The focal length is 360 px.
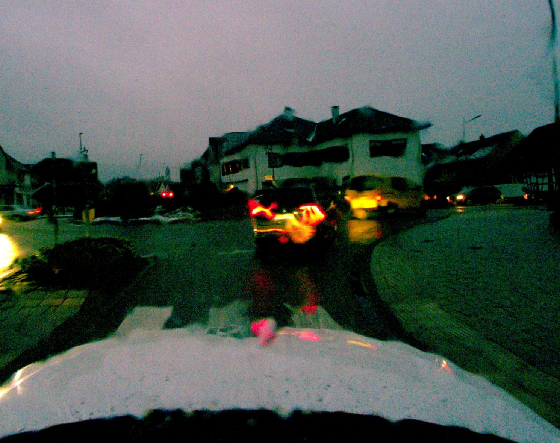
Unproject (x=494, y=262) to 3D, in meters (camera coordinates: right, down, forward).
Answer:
(3.51, 0.64, 6.66)

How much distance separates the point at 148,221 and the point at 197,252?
8664mm

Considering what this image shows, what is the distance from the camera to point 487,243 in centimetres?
863

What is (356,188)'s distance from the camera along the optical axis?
701 inches

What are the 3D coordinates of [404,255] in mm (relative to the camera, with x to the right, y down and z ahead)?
(2383, 621, 7573)

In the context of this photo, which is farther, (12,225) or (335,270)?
(12,225)

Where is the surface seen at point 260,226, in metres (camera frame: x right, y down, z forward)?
(-0.51, 0.10, 8.86)

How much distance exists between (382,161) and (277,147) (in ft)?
38.8

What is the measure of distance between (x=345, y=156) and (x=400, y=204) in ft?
72.9

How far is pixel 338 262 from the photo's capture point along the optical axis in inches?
312

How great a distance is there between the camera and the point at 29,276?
5.92 meters

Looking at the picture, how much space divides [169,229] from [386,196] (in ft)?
32.6

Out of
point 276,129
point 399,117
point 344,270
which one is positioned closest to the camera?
point 344,270

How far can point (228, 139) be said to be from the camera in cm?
5028

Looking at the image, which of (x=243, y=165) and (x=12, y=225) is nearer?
(x=12, y=225)

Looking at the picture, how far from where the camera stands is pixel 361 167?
124ft

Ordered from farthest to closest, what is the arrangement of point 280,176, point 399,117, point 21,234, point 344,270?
point 280,176 > point 399,117 > point 21,234 > point 344,270

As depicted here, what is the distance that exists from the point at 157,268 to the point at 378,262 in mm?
4245

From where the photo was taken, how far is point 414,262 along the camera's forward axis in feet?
23.0

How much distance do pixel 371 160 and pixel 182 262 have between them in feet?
108

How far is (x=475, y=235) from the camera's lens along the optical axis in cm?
965

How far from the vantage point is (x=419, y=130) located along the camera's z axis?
38630 mm

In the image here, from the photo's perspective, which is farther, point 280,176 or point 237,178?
point 237,178
